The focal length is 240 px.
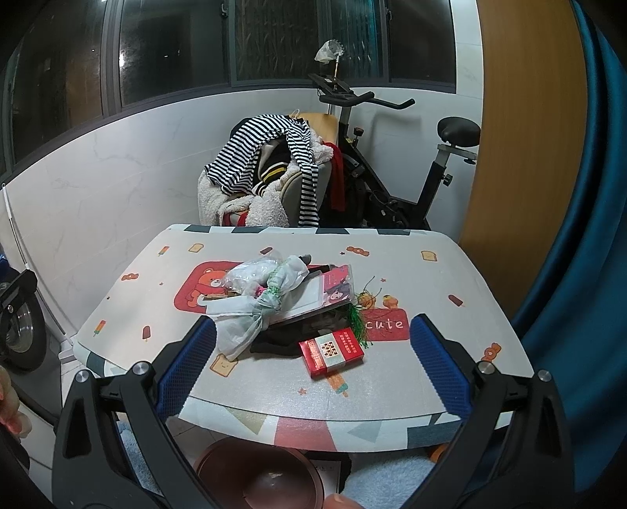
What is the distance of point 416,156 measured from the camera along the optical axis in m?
1.190

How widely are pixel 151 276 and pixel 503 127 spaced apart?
99.5 cm

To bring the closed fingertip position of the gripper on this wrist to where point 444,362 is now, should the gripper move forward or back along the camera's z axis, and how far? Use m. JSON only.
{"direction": "back", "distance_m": 0.054}

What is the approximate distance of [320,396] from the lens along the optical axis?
306 millimetres

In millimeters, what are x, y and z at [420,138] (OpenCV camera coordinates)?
(584, -615, 1127)

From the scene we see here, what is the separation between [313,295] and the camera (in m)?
0.403

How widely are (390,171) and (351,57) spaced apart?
100.8 cm

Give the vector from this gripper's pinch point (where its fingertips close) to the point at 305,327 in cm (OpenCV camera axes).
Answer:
(-1.6, 9.1, 26.1)

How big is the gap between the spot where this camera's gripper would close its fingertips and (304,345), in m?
0.248

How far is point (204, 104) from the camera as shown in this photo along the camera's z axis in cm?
98.6

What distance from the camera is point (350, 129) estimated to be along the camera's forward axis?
1.471 metres

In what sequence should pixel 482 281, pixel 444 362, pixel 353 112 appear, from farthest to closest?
pixel 353 112
pixel 482 281
pixel 444 362

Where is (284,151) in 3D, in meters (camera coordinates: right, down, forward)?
(-0.119, -0.403, 0.918)

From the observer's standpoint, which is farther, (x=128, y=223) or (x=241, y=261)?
(x=128, y=223)

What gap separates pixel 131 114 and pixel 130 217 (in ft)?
1.719

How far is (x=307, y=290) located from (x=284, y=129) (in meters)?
0.750

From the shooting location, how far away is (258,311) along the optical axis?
14.28 inches

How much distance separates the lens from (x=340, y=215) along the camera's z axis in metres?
1.227

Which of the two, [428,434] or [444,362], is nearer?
[444,362]

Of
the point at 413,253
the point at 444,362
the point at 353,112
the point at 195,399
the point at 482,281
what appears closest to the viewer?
the point at 444,362

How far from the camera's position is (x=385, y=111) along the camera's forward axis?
1212 millimetres

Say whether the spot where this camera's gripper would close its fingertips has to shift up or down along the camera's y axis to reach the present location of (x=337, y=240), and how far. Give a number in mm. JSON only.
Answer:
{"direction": "up", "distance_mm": 66}

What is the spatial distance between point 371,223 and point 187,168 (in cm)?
104.2

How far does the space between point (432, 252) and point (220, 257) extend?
568 mm

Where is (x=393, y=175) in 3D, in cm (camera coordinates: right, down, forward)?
(48.2, -45.6, 136.1)

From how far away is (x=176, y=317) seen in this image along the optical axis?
1.424 feet

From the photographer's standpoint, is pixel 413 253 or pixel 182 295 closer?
pixel 182 295
